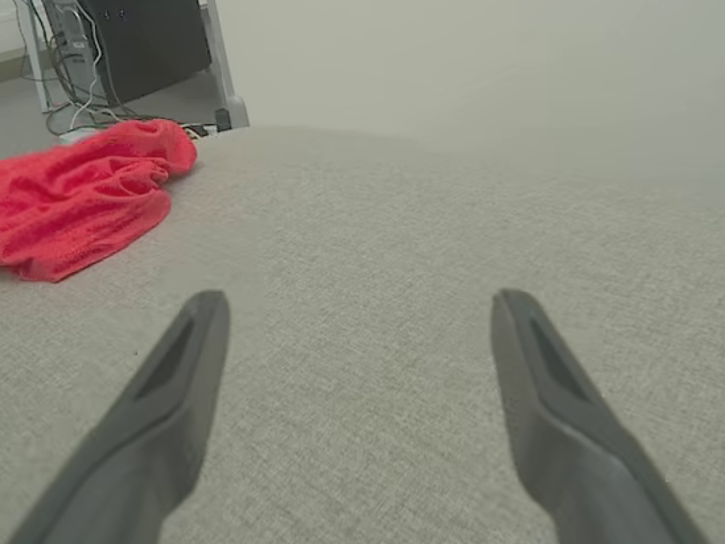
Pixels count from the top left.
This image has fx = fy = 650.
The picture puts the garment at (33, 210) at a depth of 39.6 cm.
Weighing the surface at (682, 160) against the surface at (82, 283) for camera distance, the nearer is the surface at (82, 283).
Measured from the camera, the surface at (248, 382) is 26.4 cm away.
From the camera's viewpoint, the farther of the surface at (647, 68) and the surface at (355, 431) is the surface at (647, 68).
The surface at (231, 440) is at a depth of 23.9 cm.
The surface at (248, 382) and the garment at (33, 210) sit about 22.1 cm from each other.
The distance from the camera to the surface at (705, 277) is 28.9 cm.
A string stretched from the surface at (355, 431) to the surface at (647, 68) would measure 58.2 cm.
